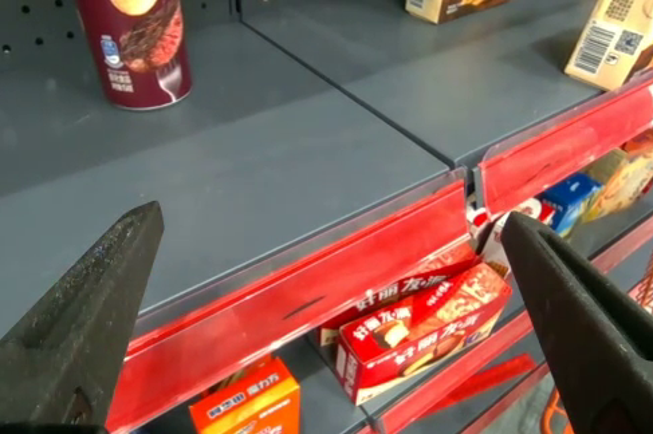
(1) How far is it from the maroon crisp tube at (134, 27) over to the red box at (400, 340)?
A. 24.9 inches B. 16.7 inches C. 11.2 inches
Solution: B
(2) Is it the red box at (400, 340) or the maroon crisp tube that's closer to the camera?
A. the maroon crisp tube B. the red box
Solution: A
(3) I'd like the real length of the red box at (400, 340), please.
A. 5.6 inches B. 31.1 inches C. 17.6 inches D. 9.9 inches
Solution: D
